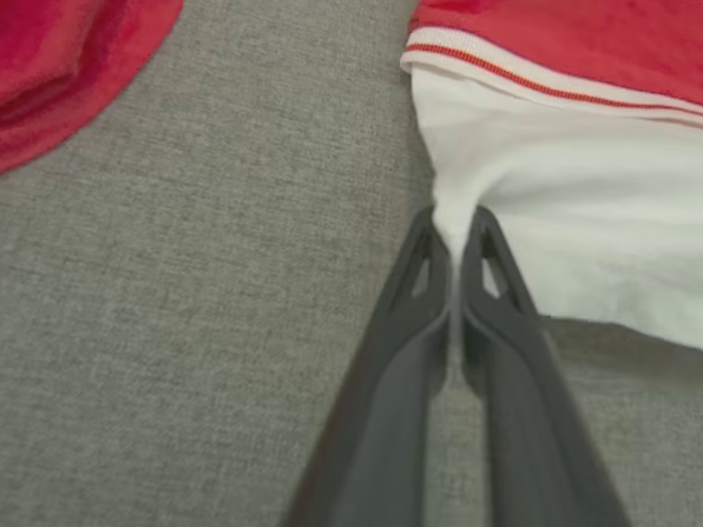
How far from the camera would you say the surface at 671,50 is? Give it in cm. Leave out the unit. 17.9
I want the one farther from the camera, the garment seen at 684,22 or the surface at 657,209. garment seen at 684,22
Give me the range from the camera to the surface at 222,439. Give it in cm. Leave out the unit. 13.3
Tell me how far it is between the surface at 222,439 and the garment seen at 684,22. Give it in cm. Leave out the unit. 19.1
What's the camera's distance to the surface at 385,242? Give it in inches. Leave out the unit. 6.1
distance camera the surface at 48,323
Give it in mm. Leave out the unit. 136
